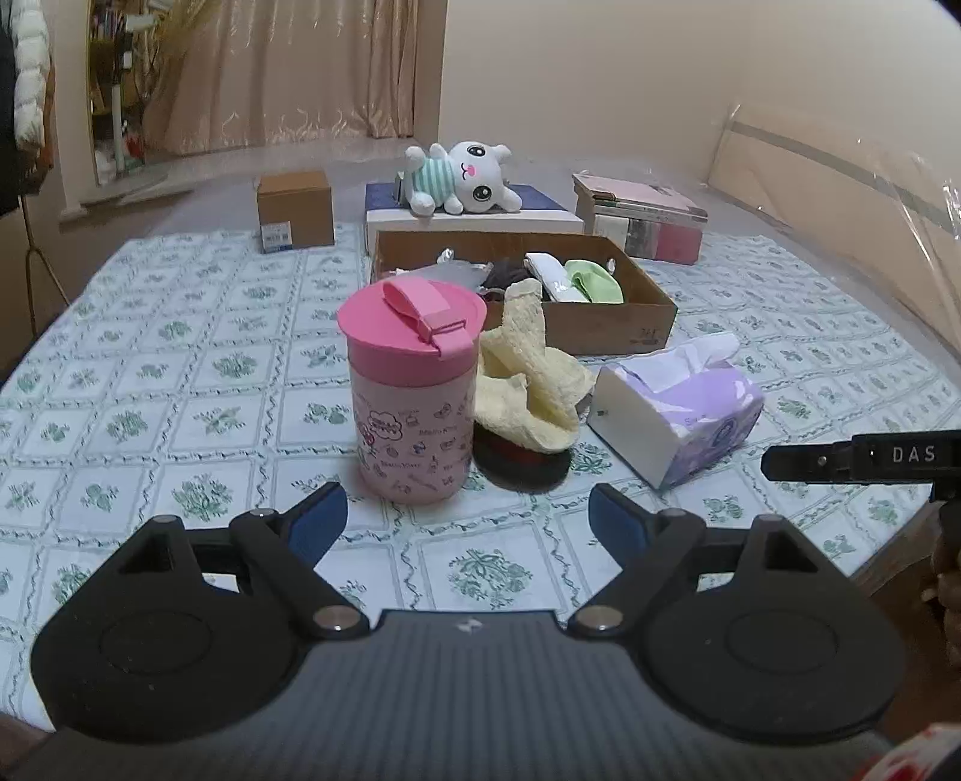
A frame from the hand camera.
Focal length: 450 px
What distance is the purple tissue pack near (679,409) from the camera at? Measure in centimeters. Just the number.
30.8
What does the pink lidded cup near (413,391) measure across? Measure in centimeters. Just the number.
7.7
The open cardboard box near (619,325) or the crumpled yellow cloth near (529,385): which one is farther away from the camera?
open cardboard box
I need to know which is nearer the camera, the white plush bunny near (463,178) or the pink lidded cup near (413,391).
pink lidded cup
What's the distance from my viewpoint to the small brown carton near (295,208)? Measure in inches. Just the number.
25.0
